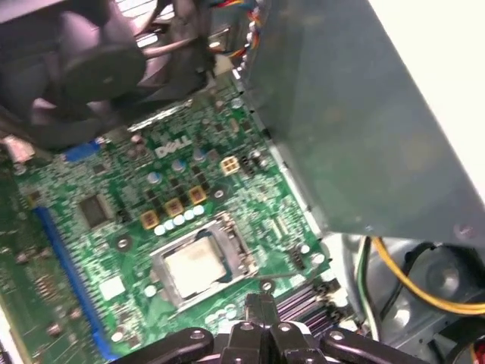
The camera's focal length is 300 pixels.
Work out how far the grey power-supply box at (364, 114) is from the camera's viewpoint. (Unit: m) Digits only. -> 0.121
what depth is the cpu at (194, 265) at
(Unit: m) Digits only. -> 0.208
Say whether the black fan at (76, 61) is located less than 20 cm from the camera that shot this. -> yes
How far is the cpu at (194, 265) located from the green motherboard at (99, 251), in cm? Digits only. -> 6.7
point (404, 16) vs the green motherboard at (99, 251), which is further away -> green motherboard at (99, 251)
